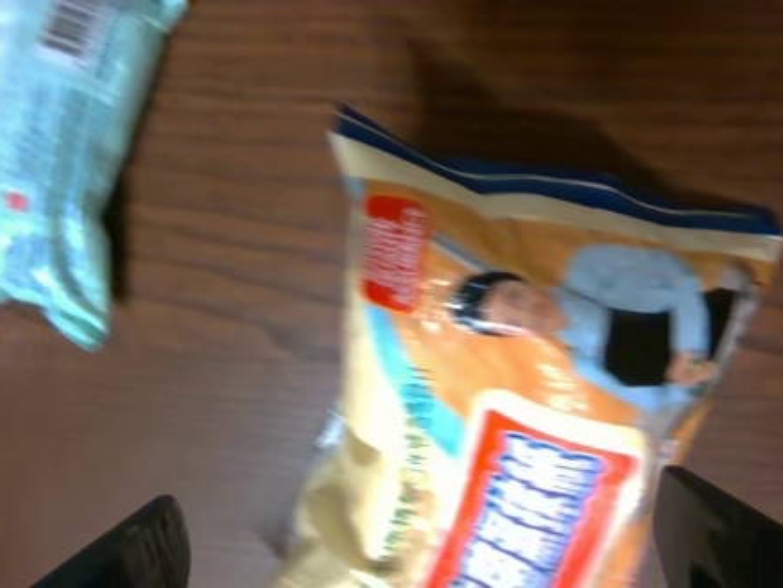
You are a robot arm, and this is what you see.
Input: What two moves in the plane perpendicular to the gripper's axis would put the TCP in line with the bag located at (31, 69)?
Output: 111 mm to the left and 68 mm up.
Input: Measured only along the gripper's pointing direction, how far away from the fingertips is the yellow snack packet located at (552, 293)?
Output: About 62 mm.
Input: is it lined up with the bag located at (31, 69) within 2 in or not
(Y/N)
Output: N.
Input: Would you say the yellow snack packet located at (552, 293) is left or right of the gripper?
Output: Right.
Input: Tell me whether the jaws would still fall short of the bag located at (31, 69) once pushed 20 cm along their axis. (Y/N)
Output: N.
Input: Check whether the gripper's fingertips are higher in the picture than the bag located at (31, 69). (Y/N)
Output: N.
